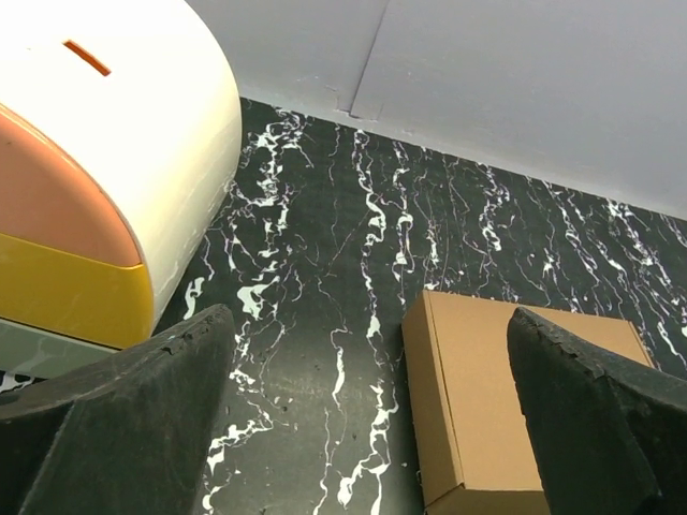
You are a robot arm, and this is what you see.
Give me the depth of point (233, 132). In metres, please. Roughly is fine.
0.35 metres.
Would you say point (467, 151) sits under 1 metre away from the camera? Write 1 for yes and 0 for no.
1
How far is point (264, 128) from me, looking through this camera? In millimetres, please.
644 millimetres.
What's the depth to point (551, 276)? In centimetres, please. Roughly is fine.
62 centimetres.
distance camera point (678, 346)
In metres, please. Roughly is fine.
0.60 metres.
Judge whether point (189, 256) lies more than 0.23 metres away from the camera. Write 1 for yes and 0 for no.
1
